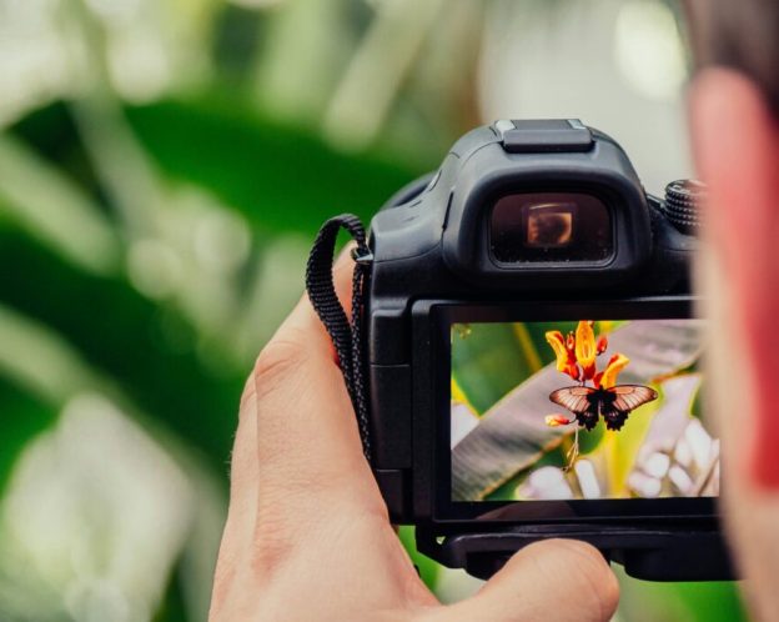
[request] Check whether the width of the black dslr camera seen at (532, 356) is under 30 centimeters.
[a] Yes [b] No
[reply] a
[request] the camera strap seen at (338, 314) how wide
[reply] 1.1 centimeters
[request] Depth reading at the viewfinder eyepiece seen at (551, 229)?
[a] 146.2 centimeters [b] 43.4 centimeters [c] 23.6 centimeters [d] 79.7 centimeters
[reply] b
